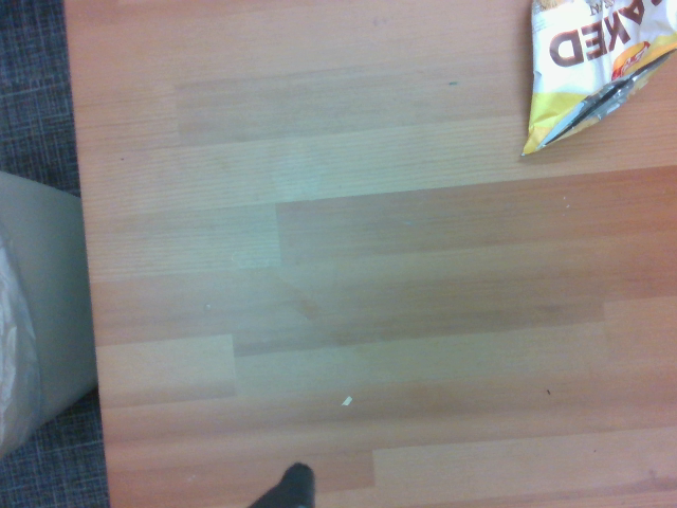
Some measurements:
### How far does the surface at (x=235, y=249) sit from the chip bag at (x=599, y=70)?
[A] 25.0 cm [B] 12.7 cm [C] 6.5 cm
A

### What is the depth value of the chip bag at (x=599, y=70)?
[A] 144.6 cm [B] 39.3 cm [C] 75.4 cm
B

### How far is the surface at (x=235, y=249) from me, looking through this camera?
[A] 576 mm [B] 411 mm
B

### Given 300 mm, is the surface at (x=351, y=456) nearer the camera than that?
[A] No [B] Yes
A

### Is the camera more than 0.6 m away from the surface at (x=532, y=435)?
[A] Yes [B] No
B

